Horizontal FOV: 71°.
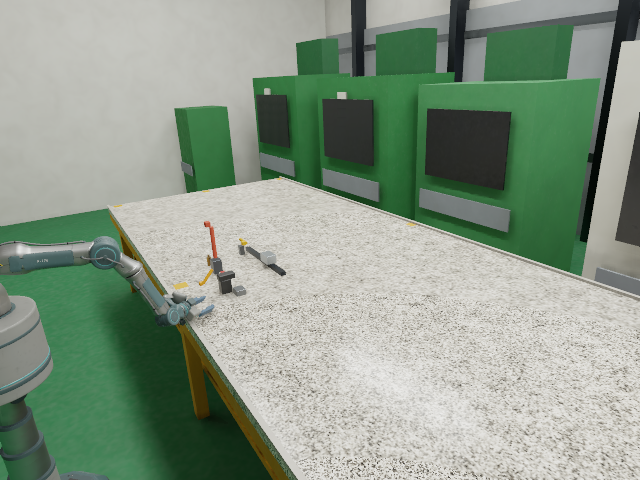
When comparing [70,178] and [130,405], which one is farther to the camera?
[70,178]

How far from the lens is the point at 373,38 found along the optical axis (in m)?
7.434

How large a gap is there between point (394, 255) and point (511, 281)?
66.3 cm

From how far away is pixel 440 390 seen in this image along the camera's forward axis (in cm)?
149.5

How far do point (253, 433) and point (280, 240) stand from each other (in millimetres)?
1627

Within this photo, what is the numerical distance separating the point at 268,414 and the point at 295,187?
316.3 cm

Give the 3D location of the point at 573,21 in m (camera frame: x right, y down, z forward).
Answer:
(2.689, -2.317, 4.720)

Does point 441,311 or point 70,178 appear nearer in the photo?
point 441,311

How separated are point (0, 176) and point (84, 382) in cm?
496.5

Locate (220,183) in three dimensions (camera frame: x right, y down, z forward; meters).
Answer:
(-1.630, -0.926, 7.290)

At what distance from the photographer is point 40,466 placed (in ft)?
5.650

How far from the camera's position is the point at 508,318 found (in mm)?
1908

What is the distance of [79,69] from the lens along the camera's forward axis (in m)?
6.603

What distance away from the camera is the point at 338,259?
8.563 feet

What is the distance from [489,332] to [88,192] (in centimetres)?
696.9

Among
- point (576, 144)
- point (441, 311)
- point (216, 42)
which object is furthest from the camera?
point (216, 42)

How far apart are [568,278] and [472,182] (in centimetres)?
183.9

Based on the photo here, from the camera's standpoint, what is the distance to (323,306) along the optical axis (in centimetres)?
208.1

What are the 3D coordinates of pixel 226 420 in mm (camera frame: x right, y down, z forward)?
(-546, 1055, 2600)

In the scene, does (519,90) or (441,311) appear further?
(519,90)

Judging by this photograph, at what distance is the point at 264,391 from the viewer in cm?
153.1

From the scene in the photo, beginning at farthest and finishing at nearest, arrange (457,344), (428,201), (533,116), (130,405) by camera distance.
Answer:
(428,201) → (533,116) → (130,405) → (457,344)

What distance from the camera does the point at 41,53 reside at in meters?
6.313
